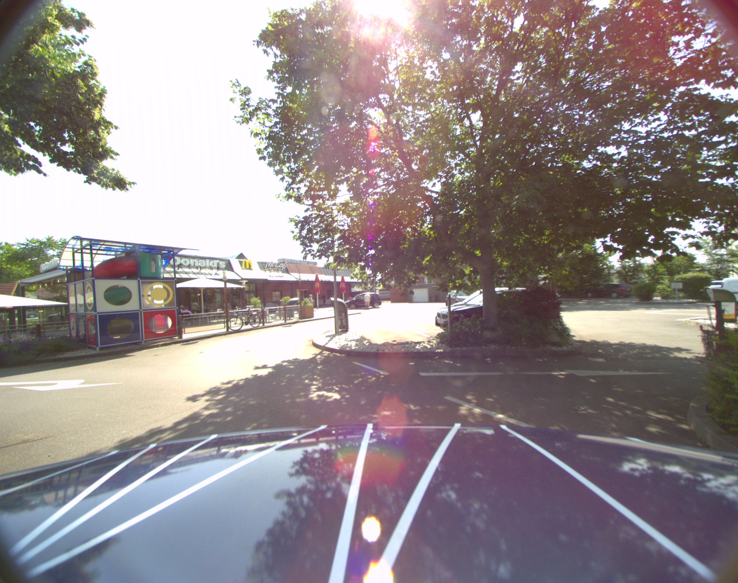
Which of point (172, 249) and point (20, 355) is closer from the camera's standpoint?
point (20, 355)

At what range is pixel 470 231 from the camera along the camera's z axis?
770 cm

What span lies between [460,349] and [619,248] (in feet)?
13.1

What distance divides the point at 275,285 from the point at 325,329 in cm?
1684

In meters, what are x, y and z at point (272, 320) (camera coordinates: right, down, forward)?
(-6.41, 1.71, 16.87)

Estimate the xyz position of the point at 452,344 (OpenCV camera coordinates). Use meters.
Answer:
(2.34, 1.42, 7.40)

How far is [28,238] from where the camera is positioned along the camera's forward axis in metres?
26.2

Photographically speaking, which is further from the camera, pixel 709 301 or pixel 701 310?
pixel 701 310

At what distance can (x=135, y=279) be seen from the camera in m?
10.1

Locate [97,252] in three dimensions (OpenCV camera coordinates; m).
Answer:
(-10.37, -1.58, 9.85)

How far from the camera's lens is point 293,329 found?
546 inches

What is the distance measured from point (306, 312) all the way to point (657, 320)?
731 inches

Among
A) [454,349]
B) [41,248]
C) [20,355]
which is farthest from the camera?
[41,248]

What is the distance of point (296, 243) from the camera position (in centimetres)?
783

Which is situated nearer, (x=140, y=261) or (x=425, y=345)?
(x=425, y=345)

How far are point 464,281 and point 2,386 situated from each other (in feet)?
40.9

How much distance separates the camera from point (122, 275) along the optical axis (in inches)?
388

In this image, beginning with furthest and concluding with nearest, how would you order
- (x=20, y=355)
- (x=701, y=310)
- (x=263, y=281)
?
(x=263, y=281) > (x=701, y=310) > (x=20, y=355)

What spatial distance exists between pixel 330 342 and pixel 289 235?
3946 millimetres

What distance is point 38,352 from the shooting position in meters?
8.41

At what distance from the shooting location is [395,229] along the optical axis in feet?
23.1

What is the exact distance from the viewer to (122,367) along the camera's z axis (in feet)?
24.9

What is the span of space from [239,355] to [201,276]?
15556 mm
